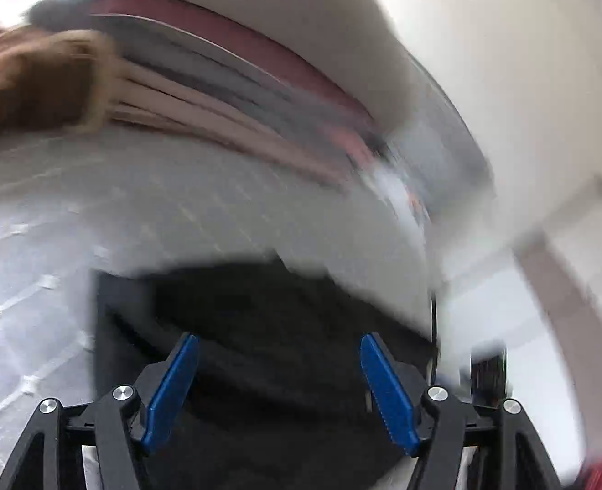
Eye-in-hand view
Question: Estimate depth: the spot at <252, 55>.
Answer: 0.473 metres

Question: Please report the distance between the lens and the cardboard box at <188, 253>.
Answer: No cardboard box in view, so I can't say.

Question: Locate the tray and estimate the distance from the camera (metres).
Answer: I can't spot any tray.

Question: Distance from the black garment at <262, 377> to the spot at <101, 78>?
Answer: 0.473 metres

Question: Tell me the depth offset from the spot at <275, 45> to the spot at <448, 175>.
Answer: 1.461 metres

